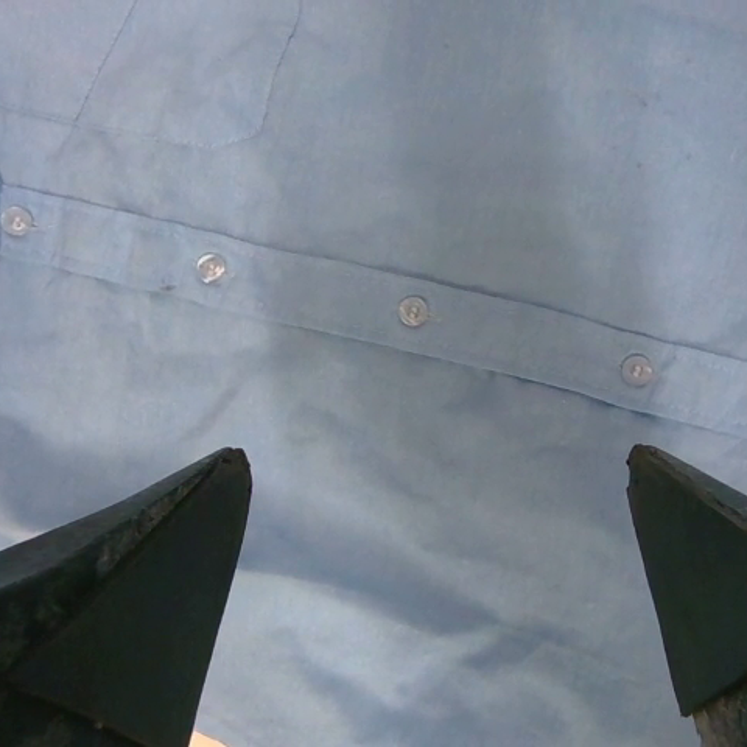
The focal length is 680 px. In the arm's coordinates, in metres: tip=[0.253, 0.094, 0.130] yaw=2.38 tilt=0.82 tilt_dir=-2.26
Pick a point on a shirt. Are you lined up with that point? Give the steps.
Shirt: pixel (431, 248)
Where the gripper would land if lowered vertically: (465, 408)
Error right in the image ≈ -0.013 m
Error up in the image ≈ 0.064 m
Image right, in the arm's axes = (cos(yaw), sin(yaw)) = (cos(2.38), sin(2.38)) = (-0.724, 0.690)
Image up, in the arm's axes = (-sin(yaw), cos(yaw)) = (-0.690, -0.724)
Move = error right × image right + error up × image up = -0.013 × (-0.724, 0.690) + 0.064 × (-0.690, -0.724) = (-0.035, -0.055) m
Goal = tip + move = (0.253, 0.094) + (-0.035, -0.055) = (0.218, 0.039) m
Distance to move = √((-0.035)² + (-0.055)²) = 0.065 m
Lined up (within 0.02 m)? 0.065 ≥ 0.02, so no
